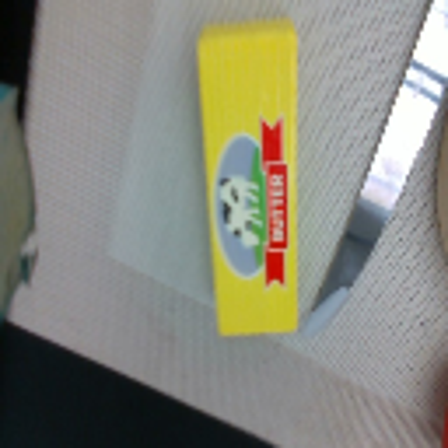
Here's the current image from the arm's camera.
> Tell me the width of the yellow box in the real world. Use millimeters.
35 mm.
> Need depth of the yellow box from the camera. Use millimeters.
159 mm.
